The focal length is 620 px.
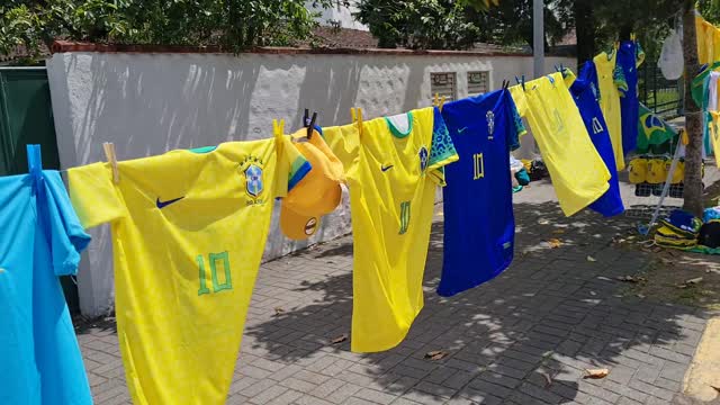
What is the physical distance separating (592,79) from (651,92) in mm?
14376

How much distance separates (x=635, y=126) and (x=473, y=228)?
3.66 metres

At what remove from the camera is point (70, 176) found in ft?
6.98

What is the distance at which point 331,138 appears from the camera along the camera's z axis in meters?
3.03

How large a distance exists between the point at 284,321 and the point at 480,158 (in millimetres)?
2603

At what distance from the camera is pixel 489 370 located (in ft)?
14.7

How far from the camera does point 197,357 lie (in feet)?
8.14

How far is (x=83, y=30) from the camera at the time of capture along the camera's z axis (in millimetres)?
6125

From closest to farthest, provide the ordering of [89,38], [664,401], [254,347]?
1. [664,401]
2. [254,347]
3. [89,38]

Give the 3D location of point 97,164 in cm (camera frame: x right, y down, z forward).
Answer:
(-93, -13, 219)

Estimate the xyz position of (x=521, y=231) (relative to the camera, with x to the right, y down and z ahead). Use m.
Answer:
(2.23, 0.40, 8.53)

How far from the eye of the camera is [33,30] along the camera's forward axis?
21.1 ft

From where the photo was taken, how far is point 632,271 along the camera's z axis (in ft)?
21.4

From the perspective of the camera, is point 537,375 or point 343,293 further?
point 343,293

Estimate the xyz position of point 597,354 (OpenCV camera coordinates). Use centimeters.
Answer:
(179, 115, 466)

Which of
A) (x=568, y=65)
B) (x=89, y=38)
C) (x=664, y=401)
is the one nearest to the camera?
(x=664, y=401)

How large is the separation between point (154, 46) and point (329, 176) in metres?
3.95

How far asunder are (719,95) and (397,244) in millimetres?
5155

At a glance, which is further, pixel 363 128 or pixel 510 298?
pixel 510 298

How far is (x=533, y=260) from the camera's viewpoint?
714 centimetres

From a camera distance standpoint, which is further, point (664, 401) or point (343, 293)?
point (343, 293)

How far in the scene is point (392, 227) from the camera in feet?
11.0

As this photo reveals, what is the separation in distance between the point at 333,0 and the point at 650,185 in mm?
5090
